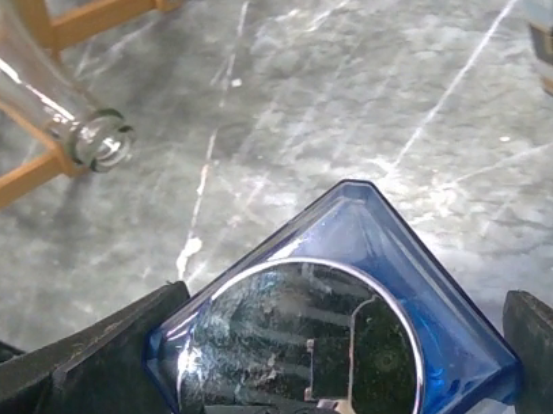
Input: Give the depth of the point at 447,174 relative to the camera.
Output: 370 millimeters.
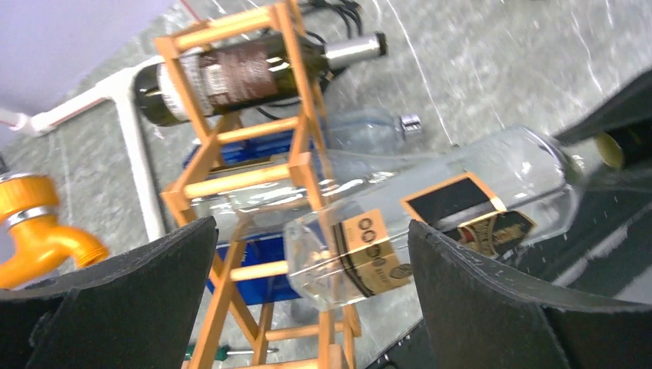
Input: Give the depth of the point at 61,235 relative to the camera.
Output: 223 millimeters.
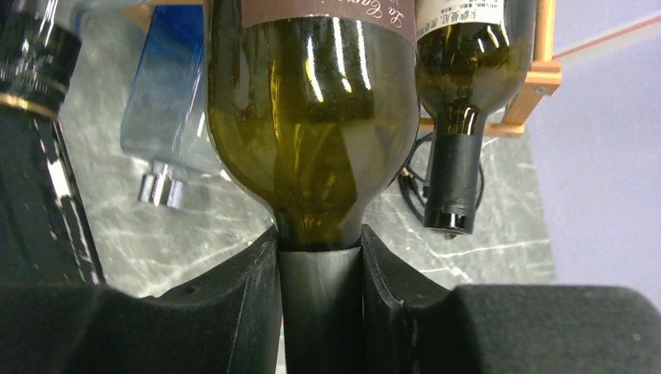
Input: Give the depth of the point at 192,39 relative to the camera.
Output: 253 millimeters.
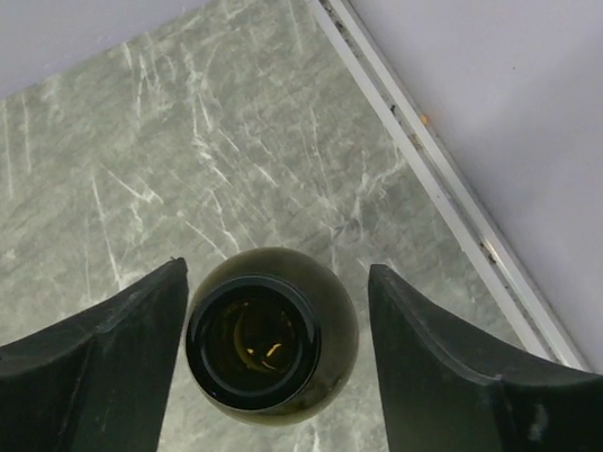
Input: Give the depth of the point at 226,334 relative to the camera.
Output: 104 millimeters.
